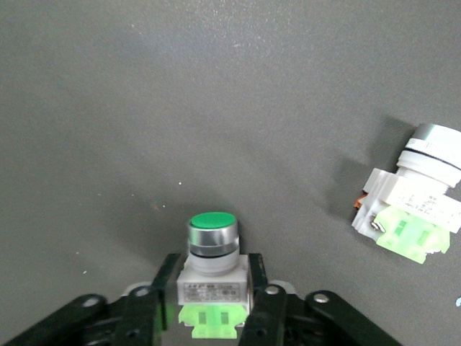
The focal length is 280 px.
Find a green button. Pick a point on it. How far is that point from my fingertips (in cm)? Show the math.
Where the fingertips would meet: pixel (215, 281), depth ≈ 16.4 cm
Green button: pixel (212, 220), depth ≈ 15.0 cm
Forward = object depth - fingertip depth = 15.0 - 16.4 = -1.4 cm
Right of the fingertips ≈ -0.1 cm
Down from the fingertips ≈ -3.9 cm
Total distance = √(forward² + right² + down²) = √((-1.4)² + (-0.1)² + (-3.9)²) = 4.1 cm
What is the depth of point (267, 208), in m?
0.163
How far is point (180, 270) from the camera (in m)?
0.151
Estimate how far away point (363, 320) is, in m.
0.096
